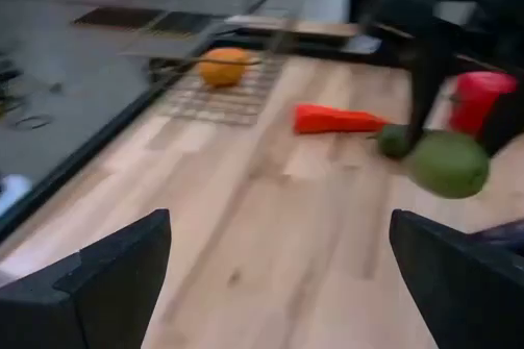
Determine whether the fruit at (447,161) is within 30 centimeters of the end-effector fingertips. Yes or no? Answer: yes
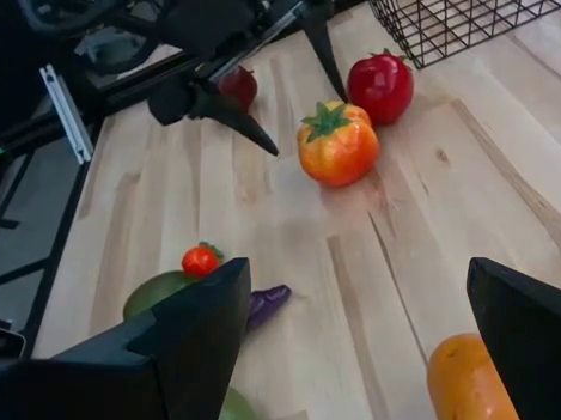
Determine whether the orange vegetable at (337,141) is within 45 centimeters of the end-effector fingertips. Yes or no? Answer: yes
